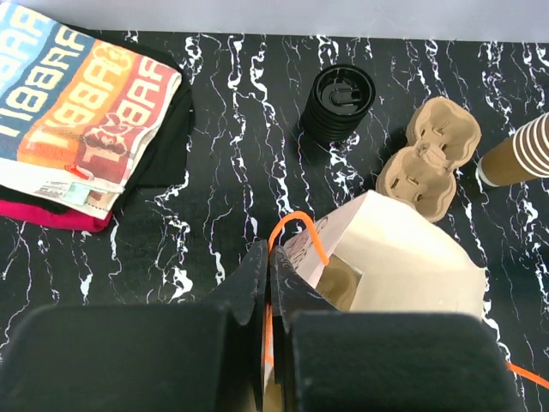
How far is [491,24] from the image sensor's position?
2.067 feet

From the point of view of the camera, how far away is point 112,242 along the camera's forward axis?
0.464 meters

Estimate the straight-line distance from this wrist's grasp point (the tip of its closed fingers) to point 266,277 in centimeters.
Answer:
4.6

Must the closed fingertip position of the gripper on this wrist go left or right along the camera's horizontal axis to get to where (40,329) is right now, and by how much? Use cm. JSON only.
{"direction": "left", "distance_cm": 2.1}

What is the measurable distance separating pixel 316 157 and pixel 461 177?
0.267 meters

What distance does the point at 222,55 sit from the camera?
1.848 ft

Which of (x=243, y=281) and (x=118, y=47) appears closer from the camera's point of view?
(x=243, y=281)

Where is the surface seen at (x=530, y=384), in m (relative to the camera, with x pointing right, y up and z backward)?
(0.397, -0.273, -0.517)

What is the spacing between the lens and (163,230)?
0.479 metres

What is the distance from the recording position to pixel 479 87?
0.642 metres

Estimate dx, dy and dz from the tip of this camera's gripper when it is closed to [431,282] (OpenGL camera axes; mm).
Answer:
(133, -42, -129)

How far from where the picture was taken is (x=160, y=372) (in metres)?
0.030

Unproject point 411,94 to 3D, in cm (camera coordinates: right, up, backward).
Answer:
(24.9, 21.0, -61.0)

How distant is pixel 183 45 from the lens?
55.5cm

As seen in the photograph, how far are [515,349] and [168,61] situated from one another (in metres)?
0.721

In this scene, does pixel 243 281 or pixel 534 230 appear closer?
pixel 243 281

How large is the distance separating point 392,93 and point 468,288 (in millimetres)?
450

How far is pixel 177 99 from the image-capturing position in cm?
50.5

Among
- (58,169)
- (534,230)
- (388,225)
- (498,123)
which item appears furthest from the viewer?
(498,123)

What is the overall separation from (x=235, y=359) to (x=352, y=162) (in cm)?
53.4

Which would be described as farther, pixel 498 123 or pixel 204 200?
pixel 498 123

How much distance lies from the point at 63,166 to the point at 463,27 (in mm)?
717

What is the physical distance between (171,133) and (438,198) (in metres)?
0.404

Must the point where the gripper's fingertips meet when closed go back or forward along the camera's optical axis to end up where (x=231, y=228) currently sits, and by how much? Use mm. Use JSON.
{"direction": "forward", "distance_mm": 347}

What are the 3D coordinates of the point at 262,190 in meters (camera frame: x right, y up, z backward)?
(-0.020, 0.029, -0.519)

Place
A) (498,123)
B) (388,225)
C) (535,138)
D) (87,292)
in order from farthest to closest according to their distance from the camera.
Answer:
(498,123), (535,138), (87,292), (388,225)

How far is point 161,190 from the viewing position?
19.39 inches
